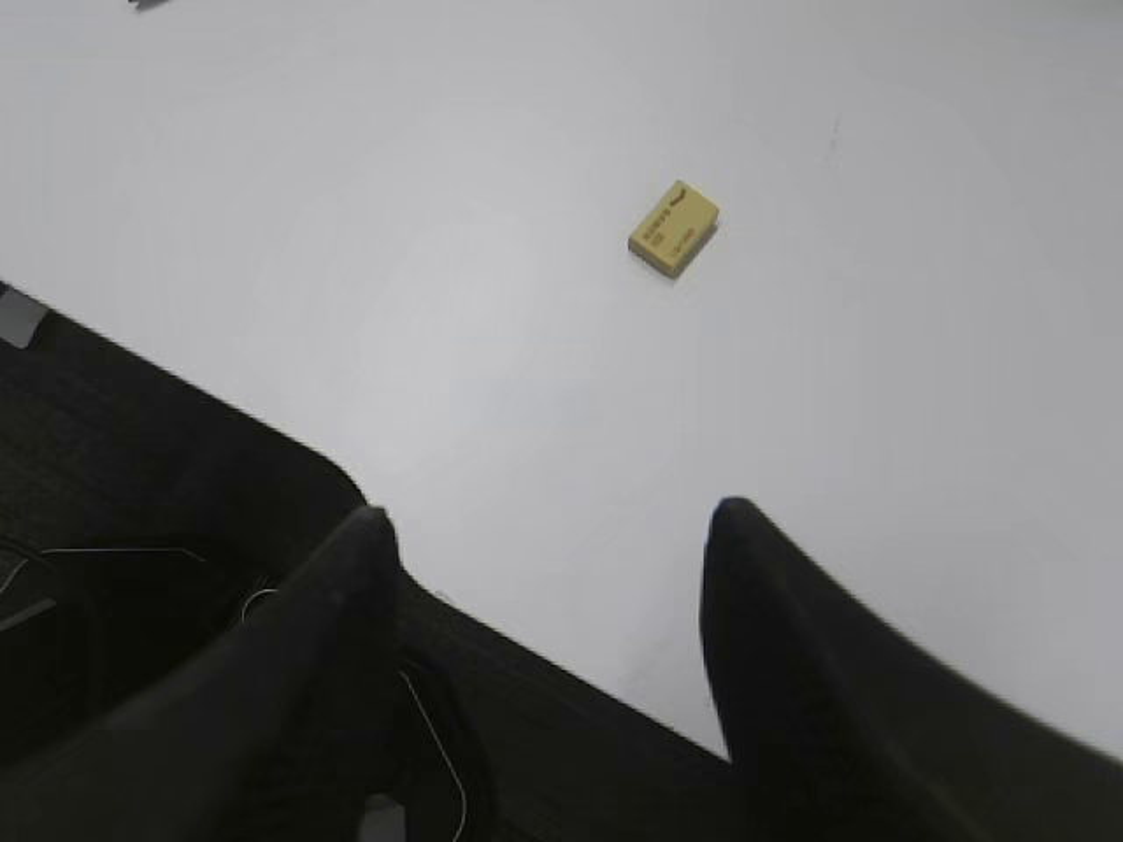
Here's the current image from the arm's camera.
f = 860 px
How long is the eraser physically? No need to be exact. Roughly 3cm at its longest.
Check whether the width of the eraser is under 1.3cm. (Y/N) N
